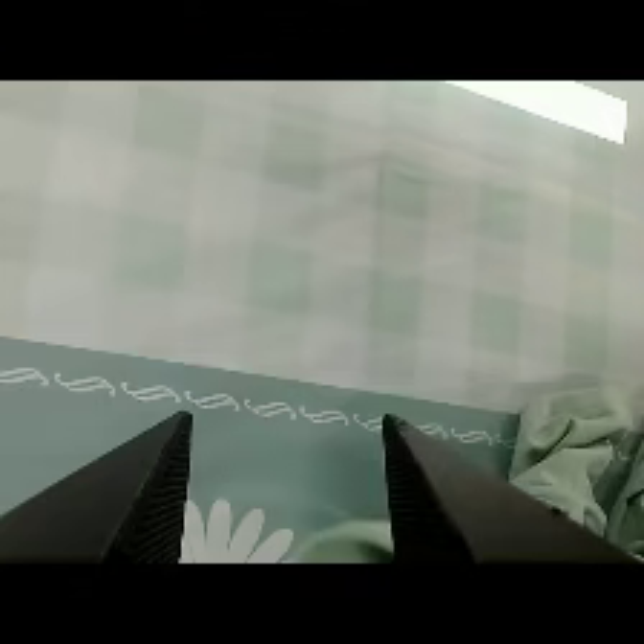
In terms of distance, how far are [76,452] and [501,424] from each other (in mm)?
271

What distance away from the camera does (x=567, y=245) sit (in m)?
0.505

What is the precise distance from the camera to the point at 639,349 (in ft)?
1.696

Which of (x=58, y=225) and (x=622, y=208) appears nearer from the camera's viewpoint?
(x=58, y=225)

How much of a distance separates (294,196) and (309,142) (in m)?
0.039

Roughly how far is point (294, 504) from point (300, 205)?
18.1 cm

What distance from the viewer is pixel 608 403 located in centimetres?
49.8

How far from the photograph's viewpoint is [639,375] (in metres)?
0.513

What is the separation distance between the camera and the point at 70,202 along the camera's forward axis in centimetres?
37.6

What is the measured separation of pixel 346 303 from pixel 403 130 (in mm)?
129

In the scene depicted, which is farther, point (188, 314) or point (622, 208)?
point (622, 208)

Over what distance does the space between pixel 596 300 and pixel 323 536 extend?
27.0 cm

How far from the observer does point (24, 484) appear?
0.348 metres

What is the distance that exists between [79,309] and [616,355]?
0.379 metres

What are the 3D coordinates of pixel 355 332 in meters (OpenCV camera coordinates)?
(0.034, -0.001, 0.430)

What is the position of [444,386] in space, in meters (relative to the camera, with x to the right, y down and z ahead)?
(0.094, 0.035, 0.449)

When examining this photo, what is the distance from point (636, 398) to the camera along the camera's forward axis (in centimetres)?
50.9

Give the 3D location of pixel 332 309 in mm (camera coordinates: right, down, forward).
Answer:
(20, -15, 426)

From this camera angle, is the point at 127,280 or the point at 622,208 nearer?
the point at 127,280

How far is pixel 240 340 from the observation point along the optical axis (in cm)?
40.1

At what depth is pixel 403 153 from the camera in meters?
0.462
